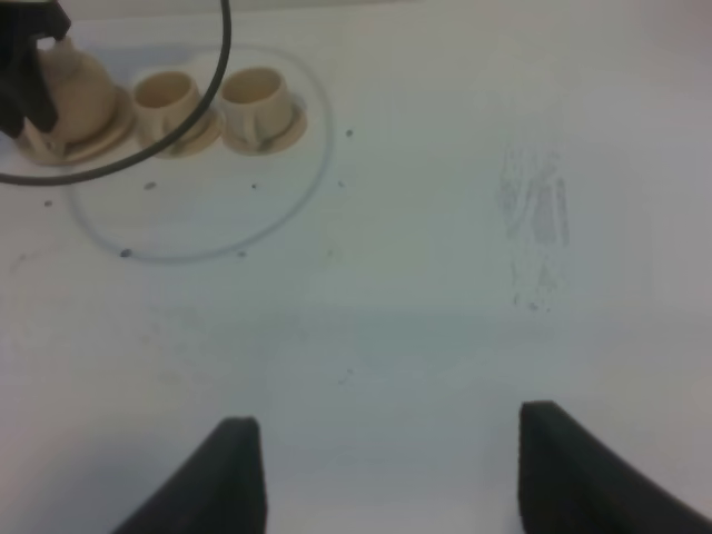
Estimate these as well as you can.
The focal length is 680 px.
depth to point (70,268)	468 mm.
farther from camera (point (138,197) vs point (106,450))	Point (138,197).
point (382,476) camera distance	352 mm.
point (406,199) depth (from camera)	486 mm.
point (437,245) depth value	455 mm.
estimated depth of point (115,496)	358 mm.
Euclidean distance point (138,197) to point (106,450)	204 mm.
